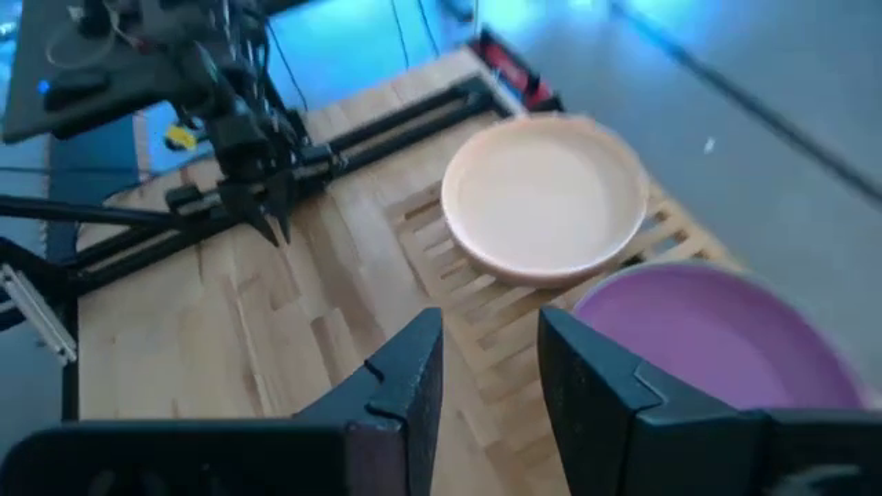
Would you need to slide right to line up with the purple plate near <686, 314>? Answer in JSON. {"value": true}
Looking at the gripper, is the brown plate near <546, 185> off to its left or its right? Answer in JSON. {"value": "right"}
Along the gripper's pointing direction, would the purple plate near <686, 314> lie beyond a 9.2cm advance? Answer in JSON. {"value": true}
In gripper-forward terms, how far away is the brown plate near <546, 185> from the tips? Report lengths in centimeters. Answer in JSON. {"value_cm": 33.6}
